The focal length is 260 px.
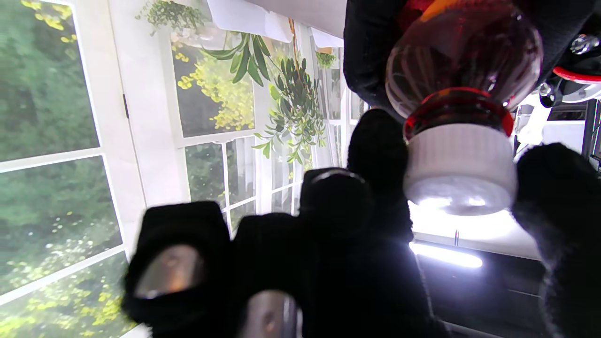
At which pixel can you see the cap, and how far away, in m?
(460, 169), 0.085 m

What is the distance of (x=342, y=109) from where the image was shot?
1151mm

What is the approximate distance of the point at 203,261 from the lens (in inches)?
2.87

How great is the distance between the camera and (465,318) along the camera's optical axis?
2.082 meters

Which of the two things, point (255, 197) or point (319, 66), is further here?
point (319, 66)

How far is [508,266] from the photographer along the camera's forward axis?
220.8cm

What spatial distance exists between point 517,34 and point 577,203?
0.233ft

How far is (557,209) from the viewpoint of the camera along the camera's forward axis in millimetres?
80

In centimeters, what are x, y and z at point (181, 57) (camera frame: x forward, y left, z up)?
(47.4, 23.3, 20.4)

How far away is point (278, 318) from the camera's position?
0.068 metres

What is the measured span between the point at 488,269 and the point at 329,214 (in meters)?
2.830

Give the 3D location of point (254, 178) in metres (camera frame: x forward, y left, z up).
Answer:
(0.681, 0.140, -0.030)

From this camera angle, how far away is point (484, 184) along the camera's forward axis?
8.4 cm

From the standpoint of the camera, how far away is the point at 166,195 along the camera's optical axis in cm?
49.3

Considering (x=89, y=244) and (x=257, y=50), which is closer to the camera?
(x=89, y=244)

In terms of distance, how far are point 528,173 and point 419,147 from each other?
0.120ft

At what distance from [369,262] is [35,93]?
18.34 inches

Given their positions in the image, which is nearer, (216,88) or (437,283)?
(216,88)
